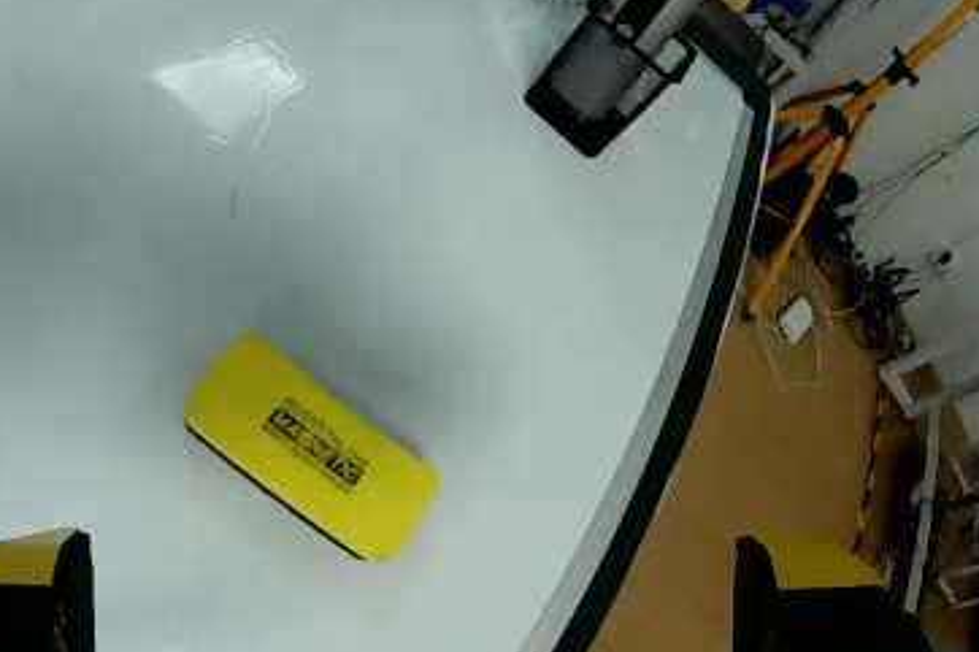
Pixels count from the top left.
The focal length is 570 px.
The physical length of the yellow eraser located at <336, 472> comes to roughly 108 millimetres.
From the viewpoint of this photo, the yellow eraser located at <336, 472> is 228 millimetres away.
